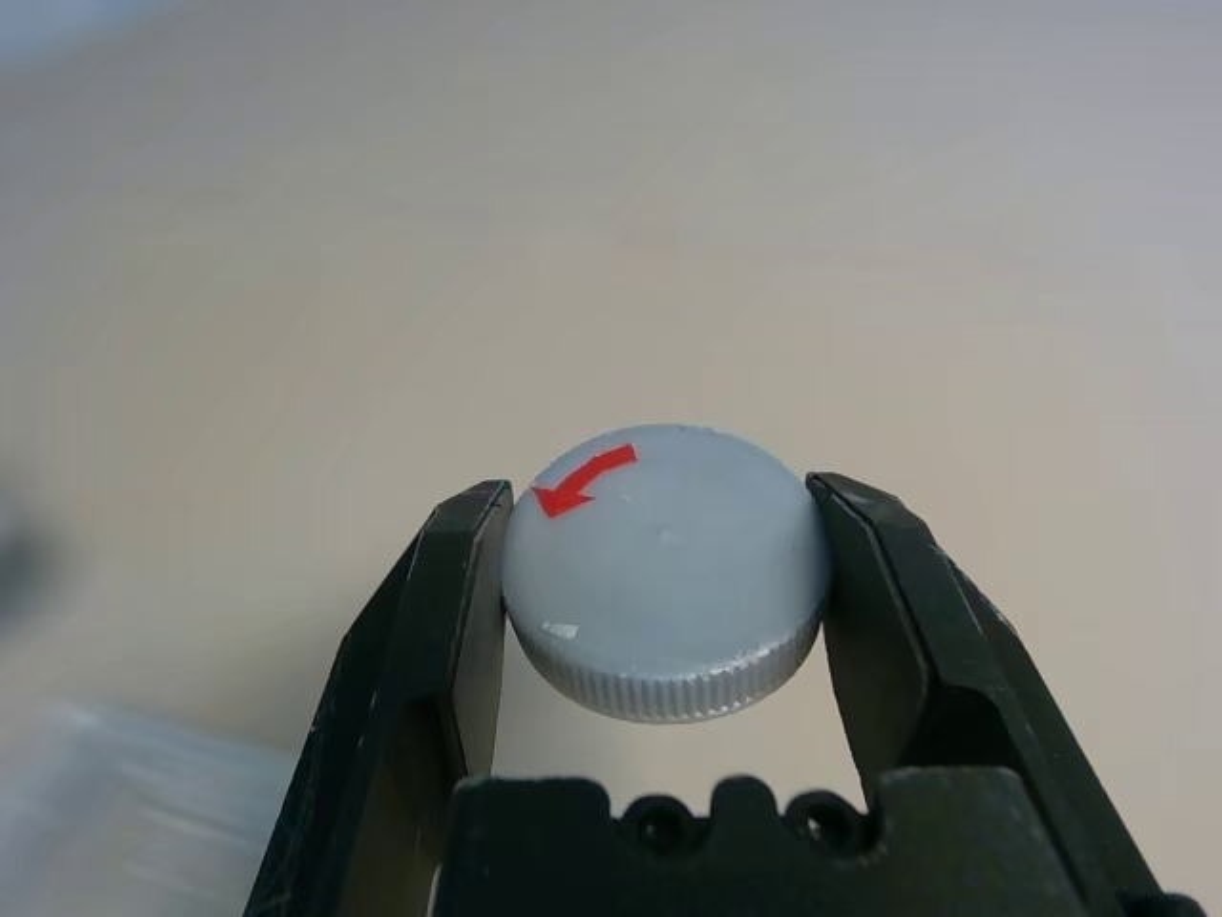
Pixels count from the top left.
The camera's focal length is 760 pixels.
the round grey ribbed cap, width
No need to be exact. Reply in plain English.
The physical width of the round grey ribbed cap comes out to 5cm.
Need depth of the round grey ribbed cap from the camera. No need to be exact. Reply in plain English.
From the viewpoint of this photo, the round grey ribbed cap is 11cm away.
